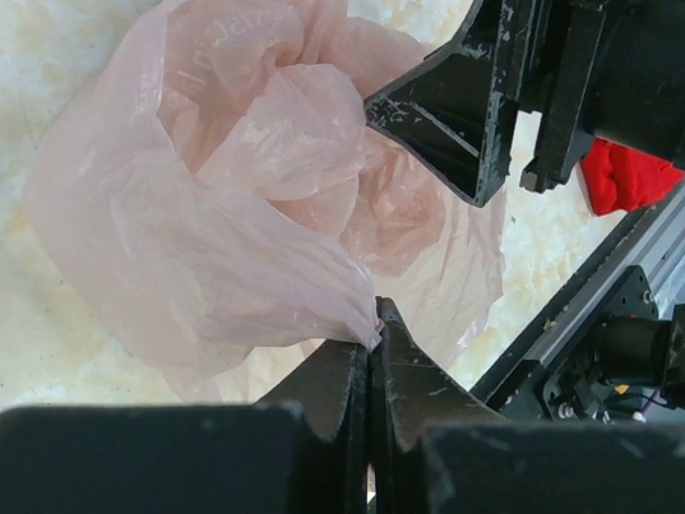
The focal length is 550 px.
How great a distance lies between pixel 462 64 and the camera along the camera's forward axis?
203 mm

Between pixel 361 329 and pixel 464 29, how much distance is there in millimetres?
125

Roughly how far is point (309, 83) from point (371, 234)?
84 mm

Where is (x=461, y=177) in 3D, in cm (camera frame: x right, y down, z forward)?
(5.0, -3.3, 22.9)

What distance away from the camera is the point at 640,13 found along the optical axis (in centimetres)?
17.3

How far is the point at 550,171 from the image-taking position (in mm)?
207

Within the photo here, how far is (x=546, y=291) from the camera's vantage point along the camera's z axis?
1.581ft

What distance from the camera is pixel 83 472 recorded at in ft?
0.112

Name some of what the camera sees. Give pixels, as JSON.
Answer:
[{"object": "thin pale pink trash bag", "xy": [204, 190]}]

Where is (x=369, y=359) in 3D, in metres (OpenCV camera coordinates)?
(0.005, 0.020, 0.109)

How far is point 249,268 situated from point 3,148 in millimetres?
190

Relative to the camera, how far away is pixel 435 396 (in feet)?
0.286

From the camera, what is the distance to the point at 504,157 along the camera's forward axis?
21.9 centimetres

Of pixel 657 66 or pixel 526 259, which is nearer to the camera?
pixel 657 66

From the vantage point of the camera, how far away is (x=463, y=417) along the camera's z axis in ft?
0.255

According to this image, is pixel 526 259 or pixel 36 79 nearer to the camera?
pixel 36 79

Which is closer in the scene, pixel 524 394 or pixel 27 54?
pixel 27 54

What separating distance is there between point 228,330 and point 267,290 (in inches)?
0.72
